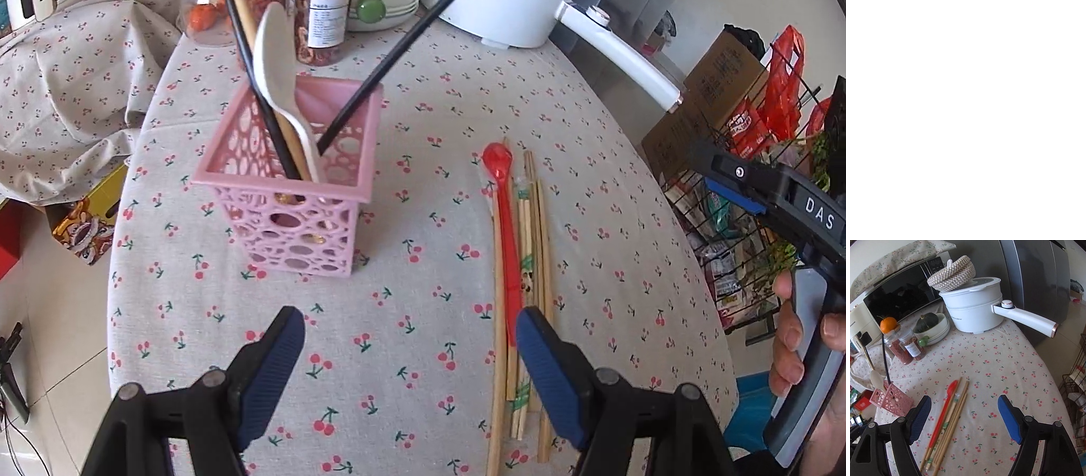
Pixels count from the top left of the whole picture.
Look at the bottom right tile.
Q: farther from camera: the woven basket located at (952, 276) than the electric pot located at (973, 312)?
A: No.
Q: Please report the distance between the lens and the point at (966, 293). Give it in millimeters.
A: 294
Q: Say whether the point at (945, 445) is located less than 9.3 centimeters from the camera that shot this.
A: No.
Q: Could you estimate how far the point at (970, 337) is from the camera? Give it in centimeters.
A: 41.5
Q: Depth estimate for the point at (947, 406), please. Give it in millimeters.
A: 249
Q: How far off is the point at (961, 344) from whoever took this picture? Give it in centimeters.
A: 40.1
